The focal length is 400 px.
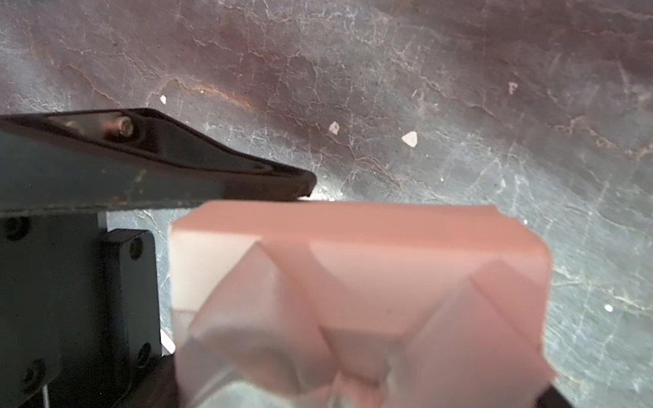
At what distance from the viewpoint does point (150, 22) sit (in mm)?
292

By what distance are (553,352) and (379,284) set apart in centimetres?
18.9

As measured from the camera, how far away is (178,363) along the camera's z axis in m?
0.086

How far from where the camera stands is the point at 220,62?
273 mm

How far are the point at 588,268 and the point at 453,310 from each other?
0.561 feet

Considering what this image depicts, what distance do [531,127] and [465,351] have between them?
16.2 centimetres

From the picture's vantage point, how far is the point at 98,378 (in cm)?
15.0

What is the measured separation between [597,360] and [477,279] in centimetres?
18.6

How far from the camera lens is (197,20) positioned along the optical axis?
0.274 m

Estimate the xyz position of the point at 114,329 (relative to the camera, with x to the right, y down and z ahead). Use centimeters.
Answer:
(-7.6, 4.1, 15.3)

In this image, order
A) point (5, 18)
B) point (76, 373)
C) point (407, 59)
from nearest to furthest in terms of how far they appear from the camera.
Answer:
point (76, 373) → point (407, 59) → point (5, 18)

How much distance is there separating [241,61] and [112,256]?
0.161m

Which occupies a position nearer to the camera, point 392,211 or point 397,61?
point 392,211

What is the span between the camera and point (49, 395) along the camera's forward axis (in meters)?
0.131

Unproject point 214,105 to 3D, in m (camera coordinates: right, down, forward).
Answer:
(-0.080, -0.066, 0.282)

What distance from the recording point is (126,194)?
0.103 m

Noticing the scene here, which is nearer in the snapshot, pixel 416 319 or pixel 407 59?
pixel 416 319

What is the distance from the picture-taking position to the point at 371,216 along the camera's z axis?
85mm

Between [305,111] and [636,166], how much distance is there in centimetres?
17.9

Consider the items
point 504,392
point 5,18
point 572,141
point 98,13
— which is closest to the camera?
point 504,392

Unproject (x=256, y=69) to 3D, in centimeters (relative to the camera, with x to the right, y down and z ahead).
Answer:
(-4.7, -8.6, 26.2)

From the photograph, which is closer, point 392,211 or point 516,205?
point 392,211

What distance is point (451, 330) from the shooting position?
0.074m
